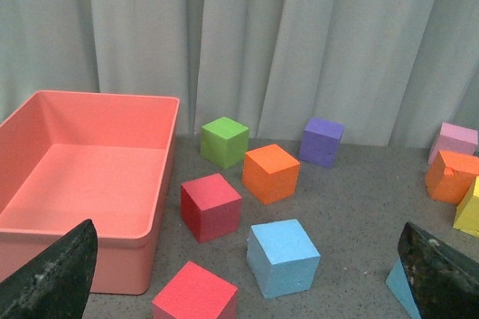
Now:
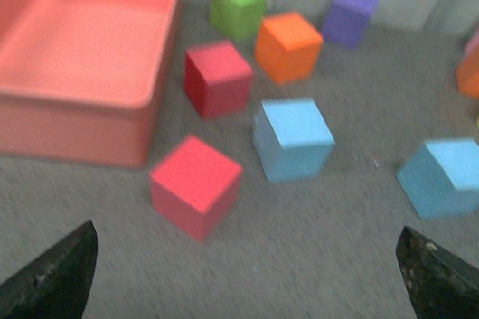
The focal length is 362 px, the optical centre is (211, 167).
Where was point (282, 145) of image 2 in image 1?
[272, 263]
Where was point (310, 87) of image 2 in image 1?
[295, 204]
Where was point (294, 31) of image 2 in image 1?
[274, 159]
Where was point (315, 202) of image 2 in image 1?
[312, 316]
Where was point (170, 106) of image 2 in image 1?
[169, 232]
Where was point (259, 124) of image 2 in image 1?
[251, 244]
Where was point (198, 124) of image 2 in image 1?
[195, 247]
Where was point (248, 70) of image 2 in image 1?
[236, 195]
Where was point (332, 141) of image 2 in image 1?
[318, 255]
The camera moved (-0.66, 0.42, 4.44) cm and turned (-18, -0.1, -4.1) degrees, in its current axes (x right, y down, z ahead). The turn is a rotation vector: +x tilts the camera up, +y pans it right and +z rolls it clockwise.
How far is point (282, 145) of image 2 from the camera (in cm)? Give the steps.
In image 1: (272, 263)
Lens distortion: small
Corrected for the turn = (272, 263) rotated by (18, 0.1, 4.1) degrees = (268, 151)
Disparity in x = 268 − 282 = -14 px
Pixels from centre = 268 − 211 = 57 px
Depth = (focal length × move right − pixels from centre × move ahead) / disparity = (362 × (-0.66) − 57 × 4.44) / (-14) = (-238.92 − 253.08) / (-14) = -492 / (-14) = 35.1 cm
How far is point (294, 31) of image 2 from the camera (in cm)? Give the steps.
In image 1: (274, 159)
Lens distortion: small
Corrected for the turn = (274, 159) rotated by (18, 0.1, 4.1) degrees = (283, 46)
Disparity in y = 46 − 31 = 15 px
Pixels from centre = 46 − 167 = -121 px
Depth = (focal length × move down − pixels from centre × move ahead) / disparity = (362 × 0.42 − (-121) × 4.44) / 15 = (152.04 − (-537.24)) / 15 = 689.28 / 15 = 46.0 cm
